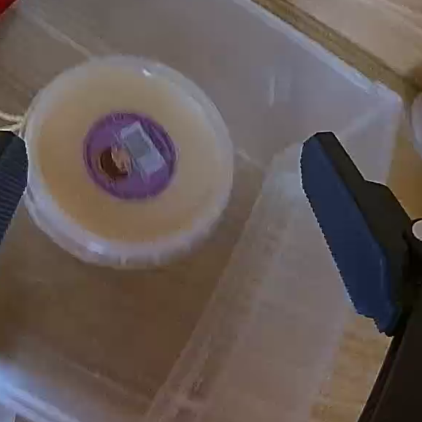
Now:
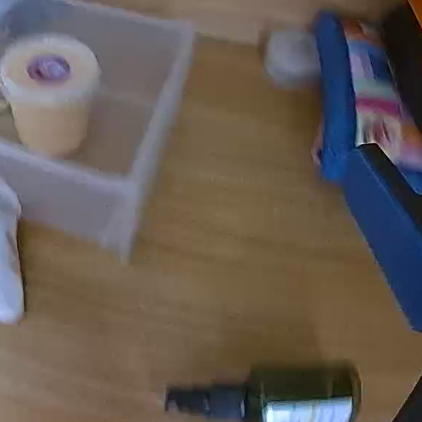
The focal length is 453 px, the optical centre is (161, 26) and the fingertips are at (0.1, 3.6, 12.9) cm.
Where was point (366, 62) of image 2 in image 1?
out of view
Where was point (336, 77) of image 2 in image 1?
out of view
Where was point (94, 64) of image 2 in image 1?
[226, 161]
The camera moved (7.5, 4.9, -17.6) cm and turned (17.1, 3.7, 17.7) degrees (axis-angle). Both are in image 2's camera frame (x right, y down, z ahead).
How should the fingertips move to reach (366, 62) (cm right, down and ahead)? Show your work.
In image 1: out of view, so can't triangulate
Depth ≈ 34.1 cm
Right of the camera ≈ 16.7 cm
Down from the camera ≈ 3.0 cm
Offset = (right, down, depth) - fingertips = (16.7, 3.0, 34.1) - (0.1, 3.6, 12.9) = (16.6, -0.6, 21.2) cm
Would closing now pinch that exact spot? no
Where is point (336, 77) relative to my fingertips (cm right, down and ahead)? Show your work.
In image 1: out of view, so can't triangulate
Depth ≈ 33.9 cm
Right of the camera ≈ 13.9 cm
Down from the camera ≈ 4.1 cm
Offset = (right, down, depth) - fingertips = (13.9, 4.1, 33.9) - (0.1, 3.6, 12.9) = (13.8, 0.5, 21.0) cm
Would closing now pinch that exact spot? no
